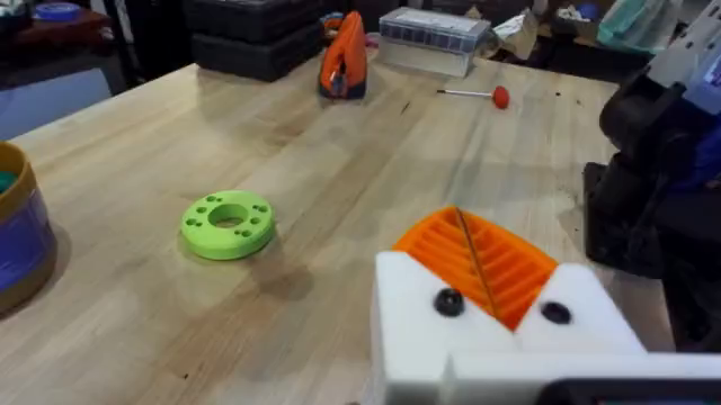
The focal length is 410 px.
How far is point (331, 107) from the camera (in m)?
0.667
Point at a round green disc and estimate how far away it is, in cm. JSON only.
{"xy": [229, 219], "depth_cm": 42.5}
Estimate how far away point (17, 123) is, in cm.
126.7
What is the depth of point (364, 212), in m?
0.456
